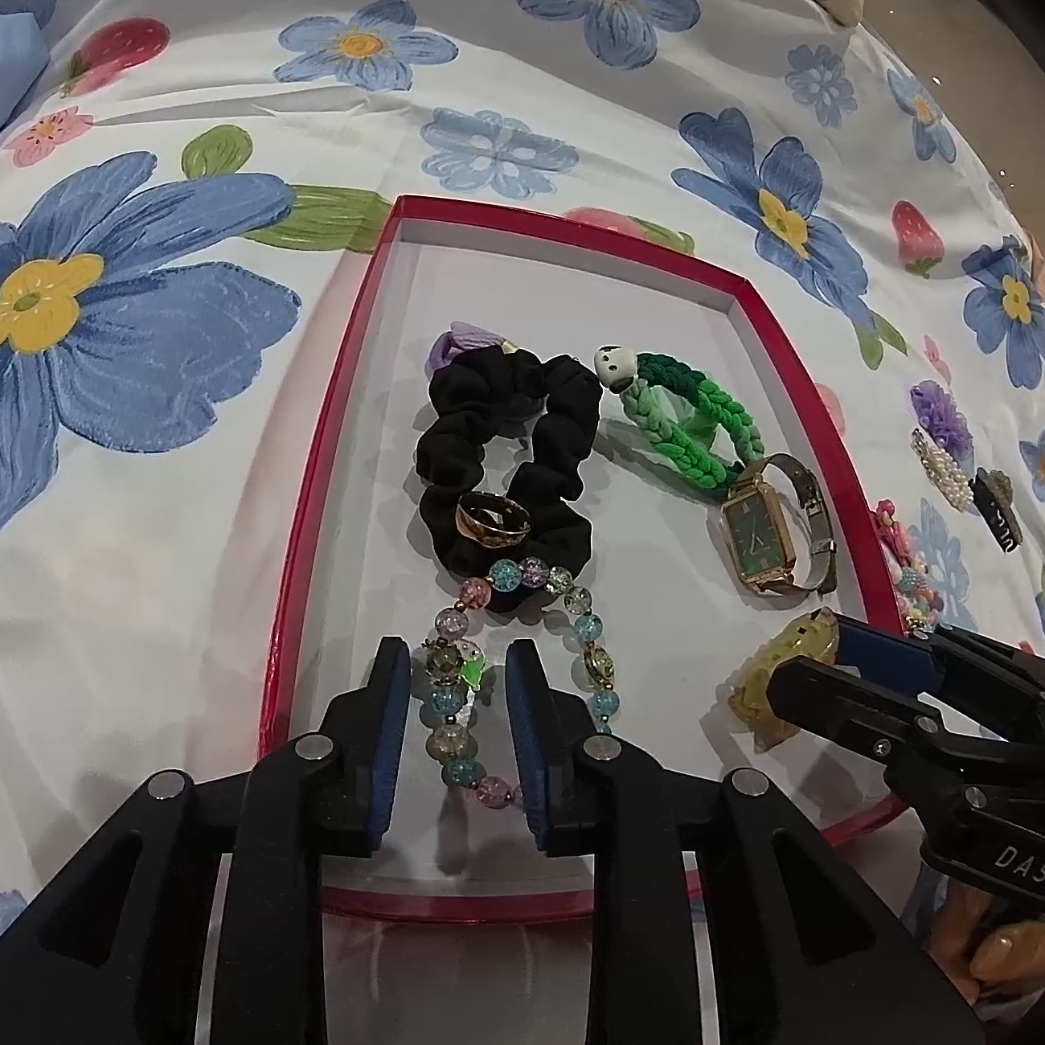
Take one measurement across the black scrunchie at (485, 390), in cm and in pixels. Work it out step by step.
Actual span ≈ 4.9 cm
Edges: (417, 456), (577, 468)
Span in the image = √((577 − 417)² + (468 − 456)²) = 160 px
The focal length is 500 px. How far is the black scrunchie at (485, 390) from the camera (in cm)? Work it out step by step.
Distance = focal length × actual span / span in the image = 500 × 4.9 / 160 = 15.3 cm
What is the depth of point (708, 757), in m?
0.127
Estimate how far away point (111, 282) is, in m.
0.166
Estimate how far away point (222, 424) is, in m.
0.150
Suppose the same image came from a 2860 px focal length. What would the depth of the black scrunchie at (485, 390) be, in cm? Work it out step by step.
Distance = focal length × actual span / span in the image = 2860 × 4.9 / 160 = 87.6 cm
